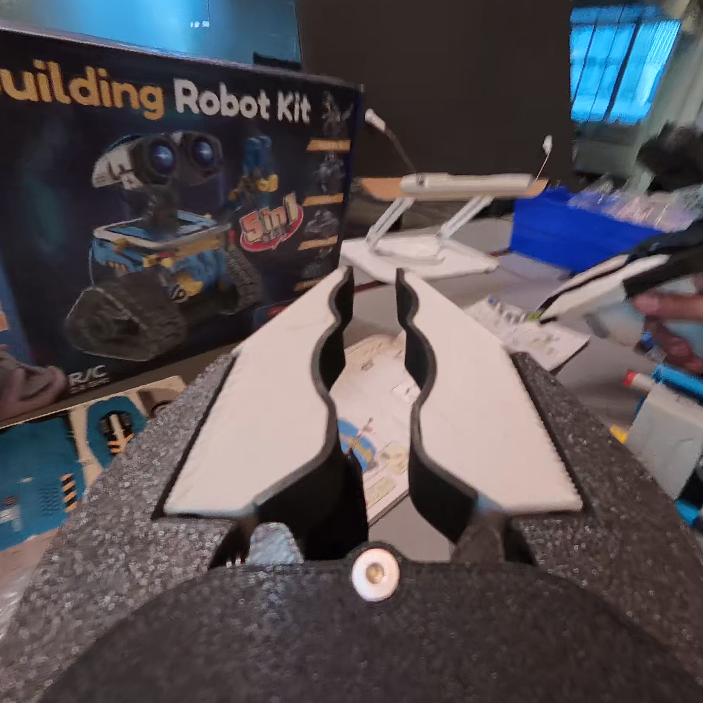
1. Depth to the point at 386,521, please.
24.1 cm or so.
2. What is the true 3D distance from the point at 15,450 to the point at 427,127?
That's roughly 47.4 cm.
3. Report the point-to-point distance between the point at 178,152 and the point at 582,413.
Looks like 28.1 cm.
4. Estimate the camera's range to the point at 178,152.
Close to 26.3 cm.
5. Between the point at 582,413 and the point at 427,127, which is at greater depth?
The point at 427,127 is the farther one.
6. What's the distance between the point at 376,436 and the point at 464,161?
It's about 38.1 cm.
